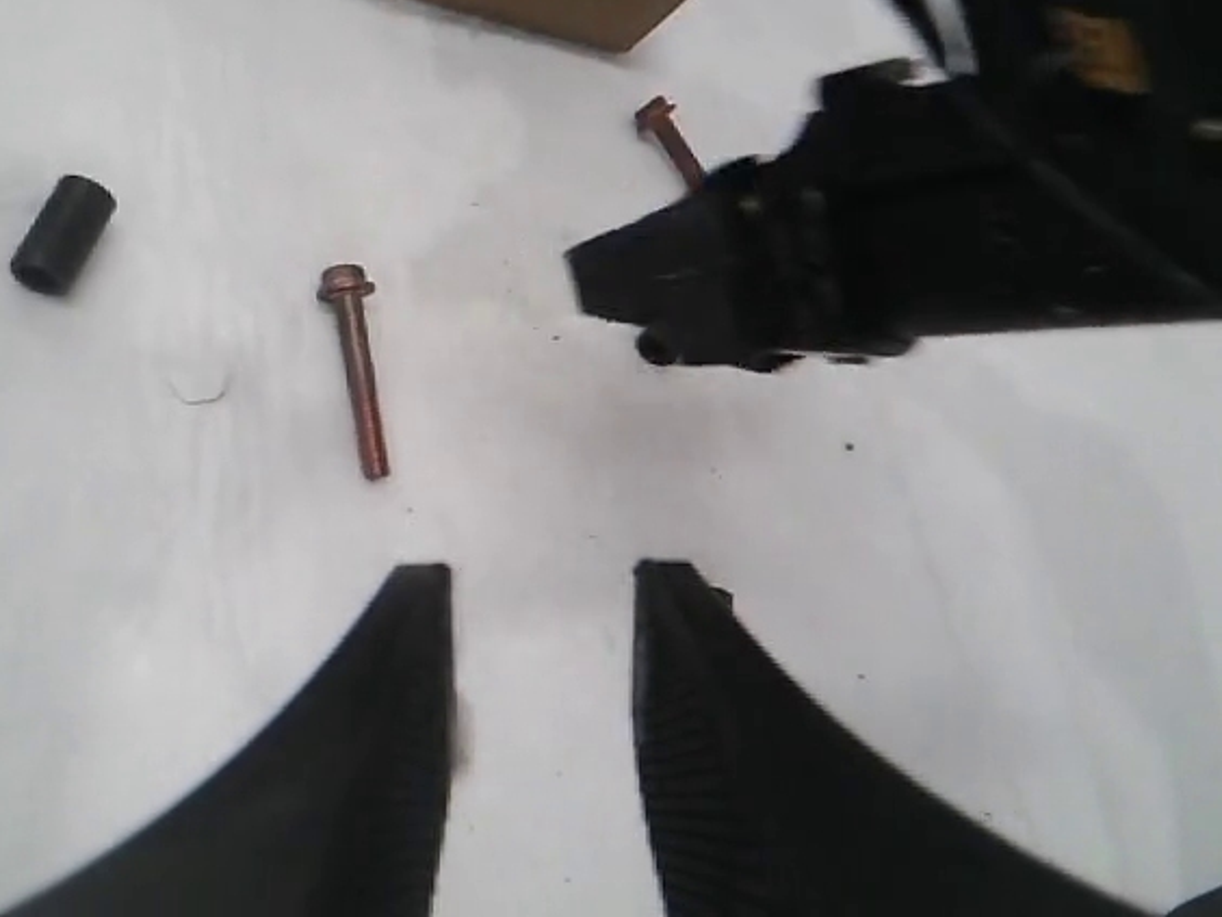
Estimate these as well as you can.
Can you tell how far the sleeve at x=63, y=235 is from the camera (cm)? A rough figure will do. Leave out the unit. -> 33
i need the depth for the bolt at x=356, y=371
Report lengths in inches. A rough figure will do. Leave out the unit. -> 14
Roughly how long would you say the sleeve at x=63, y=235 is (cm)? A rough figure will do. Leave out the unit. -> 4
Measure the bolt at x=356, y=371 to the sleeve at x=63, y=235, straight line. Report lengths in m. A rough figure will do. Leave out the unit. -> 0.10
